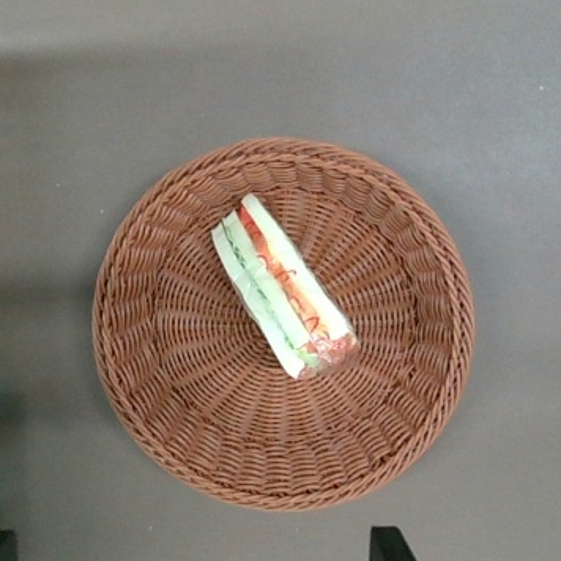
If an opening were sized for the sandwich but the basket located at (169, 382) needed to pass through, would it be too wide or too narrow? Return JSON.
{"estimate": "too narrow"}
Suppose a gap were cut just big enough for the basket located at (169, 382) to drop through. Could the sandwich be dropped through it? Return JSON.
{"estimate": "yes"}
